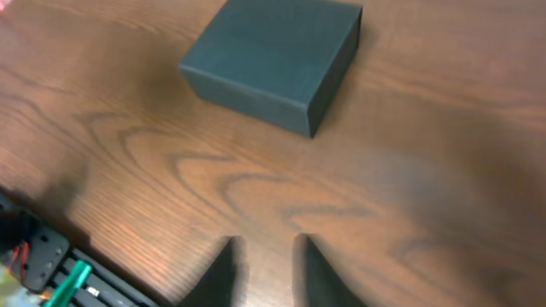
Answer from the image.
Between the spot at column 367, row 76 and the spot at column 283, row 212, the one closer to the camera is the spot at column 283, row 212.
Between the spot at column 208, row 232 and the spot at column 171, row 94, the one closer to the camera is the spot at column 208, row 232.
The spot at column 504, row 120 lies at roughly 15.0 inches from the camera.
